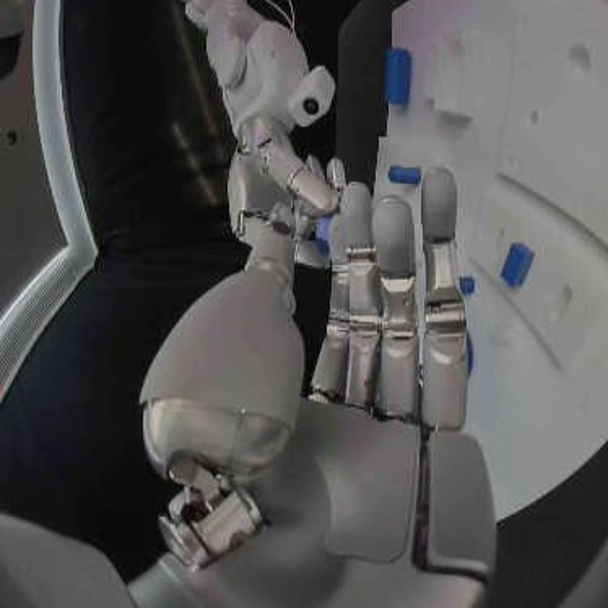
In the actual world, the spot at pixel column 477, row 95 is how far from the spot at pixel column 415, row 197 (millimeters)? 124
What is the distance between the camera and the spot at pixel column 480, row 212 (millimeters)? 149
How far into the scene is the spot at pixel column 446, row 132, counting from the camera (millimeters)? 173
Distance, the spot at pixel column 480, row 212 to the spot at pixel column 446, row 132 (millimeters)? 84
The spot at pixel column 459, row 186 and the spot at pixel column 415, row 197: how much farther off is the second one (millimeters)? 61
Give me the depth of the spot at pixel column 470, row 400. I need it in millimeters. 181
